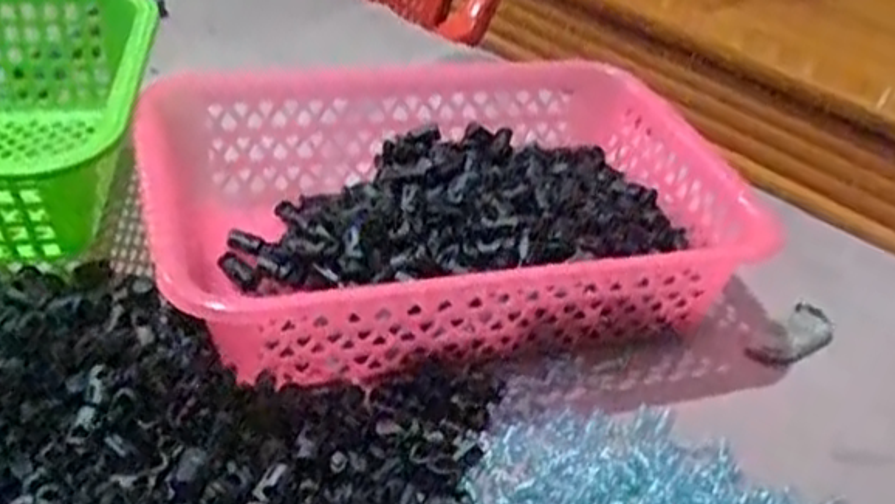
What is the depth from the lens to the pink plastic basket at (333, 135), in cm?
53.9
